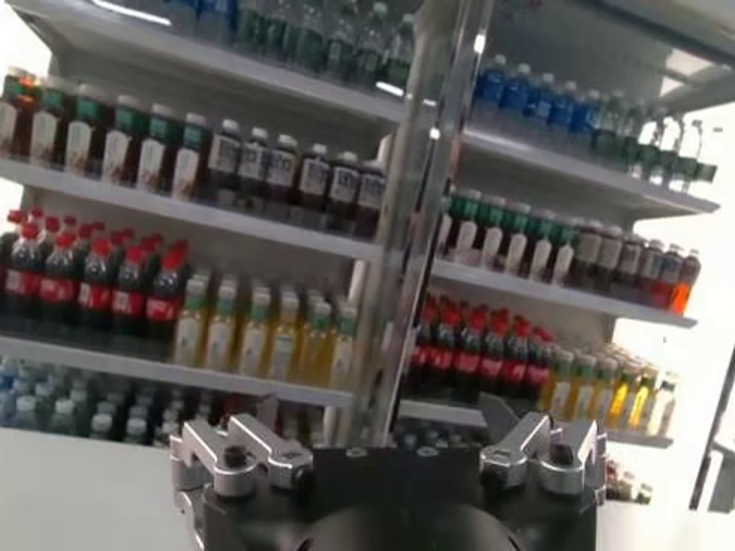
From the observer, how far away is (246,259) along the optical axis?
1.355 metres

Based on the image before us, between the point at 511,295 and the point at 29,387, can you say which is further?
the point at 511,295

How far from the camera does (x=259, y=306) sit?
1.129 m

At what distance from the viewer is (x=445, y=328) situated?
1255 millimetres

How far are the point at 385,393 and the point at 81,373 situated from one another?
770 millimetres

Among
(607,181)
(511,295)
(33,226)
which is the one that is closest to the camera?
(33,226)

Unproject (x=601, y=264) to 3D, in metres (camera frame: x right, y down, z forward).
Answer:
(0.644, -0.030, 1.379)

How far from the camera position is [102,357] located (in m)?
1.020

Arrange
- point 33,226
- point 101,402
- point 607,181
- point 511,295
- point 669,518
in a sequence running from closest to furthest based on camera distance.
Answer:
point 669,518 → point 33,226 → point 101,402 → point 607,181 → point 511,295

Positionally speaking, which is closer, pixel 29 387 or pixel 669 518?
pixel 669 518

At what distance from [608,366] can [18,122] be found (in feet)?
5.065

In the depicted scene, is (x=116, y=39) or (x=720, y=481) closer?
(x=116, y=39)

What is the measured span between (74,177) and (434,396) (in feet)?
3.179

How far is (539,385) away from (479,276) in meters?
0.354

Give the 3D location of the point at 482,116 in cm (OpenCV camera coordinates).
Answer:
(30.0, -41.5, 130.5)

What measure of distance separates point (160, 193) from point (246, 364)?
1.401 ft

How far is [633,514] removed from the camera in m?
0.720

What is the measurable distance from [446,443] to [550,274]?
54.7 cm

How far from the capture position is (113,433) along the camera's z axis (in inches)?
43.97

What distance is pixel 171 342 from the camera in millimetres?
1095

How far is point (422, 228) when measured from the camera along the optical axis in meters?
1.081

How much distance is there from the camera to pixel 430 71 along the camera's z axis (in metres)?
1.172

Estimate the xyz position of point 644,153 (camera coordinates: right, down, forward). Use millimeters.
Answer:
(781, -343, 1416)
